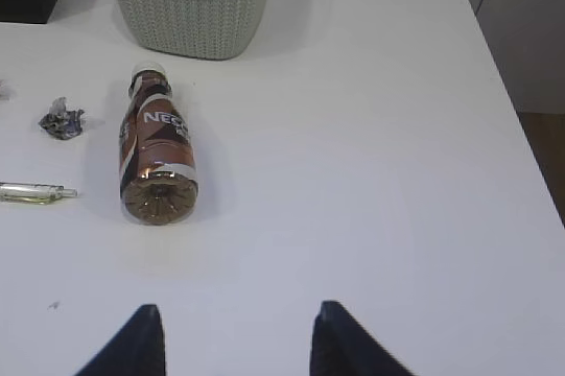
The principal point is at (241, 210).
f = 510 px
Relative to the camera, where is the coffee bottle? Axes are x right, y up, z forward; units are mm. (-58, 21, 365)
